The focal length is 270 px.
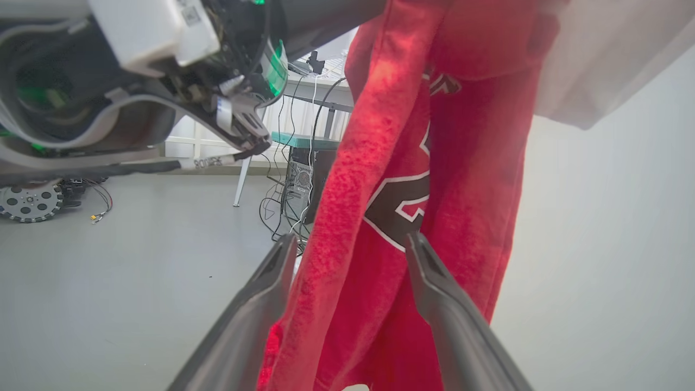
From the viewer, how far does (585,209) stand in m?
0.529

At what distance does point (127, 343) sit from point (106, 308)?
0.130m

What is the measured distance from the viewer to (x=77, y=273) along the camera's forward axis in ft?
2.454

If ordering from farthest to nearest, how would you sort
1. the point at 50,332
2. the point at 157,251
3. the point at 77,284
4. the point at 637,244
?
the point at 157,251 → the point at 77,284 → the point at 50,332 → the point at 637,244

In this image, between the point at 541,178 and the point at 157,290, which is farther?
the point at 157,290

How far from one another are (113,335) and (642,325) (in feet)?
3.703

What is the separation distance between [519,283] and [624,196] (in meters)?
0.266

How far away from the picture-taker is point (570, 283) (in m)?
0.552

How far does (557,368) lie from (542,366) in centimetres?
3.0

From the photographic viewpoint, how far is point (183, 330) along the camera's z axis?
0.687 meters

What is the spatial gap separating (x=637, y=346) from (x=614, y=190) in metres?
0.306

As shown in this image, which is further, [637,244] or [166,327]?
[166,327]

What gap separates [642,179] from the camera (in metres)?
0.472

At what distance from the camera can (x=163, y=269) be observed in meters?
0.861

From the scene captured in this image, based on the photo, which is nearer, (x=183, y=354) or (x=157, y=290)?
(x=183, y=354)

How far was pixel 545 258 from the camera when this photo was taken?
0.577m

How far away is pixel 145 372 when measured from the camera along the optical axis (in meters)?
0.565

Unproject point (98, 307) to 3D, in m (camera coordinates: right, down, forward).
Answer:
(-0.629, 0.288, 0.667)

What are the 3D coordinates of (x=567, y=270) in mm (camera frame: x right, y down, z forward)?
(467, 161, 555)

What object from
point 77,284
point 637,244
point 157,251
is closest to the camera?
point 637,244

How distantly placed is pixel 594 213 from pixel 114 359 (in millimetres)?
1052

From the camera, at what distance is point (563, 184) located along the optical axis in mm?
548

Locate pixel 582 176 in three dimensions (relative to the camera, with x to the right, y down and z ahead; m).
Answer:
(0.476, -0.036, 0.527)
